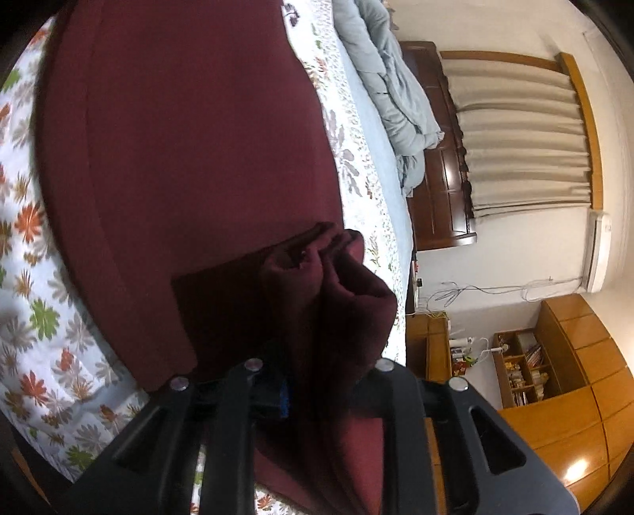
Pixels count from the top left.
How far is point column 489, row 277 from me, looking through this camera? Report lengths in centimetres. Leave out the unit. 198.7
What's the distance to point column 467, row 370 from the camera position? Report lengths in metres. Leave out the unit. 2.133
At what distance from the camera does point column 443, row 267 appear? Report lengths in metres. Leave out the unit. 2.115
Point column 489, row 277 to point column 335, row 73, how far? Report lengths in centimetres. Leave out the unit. 236.5
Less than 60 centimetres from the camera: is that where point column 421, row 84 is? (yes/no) no
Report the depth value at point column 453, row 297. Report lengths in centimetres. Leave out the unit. 219.9
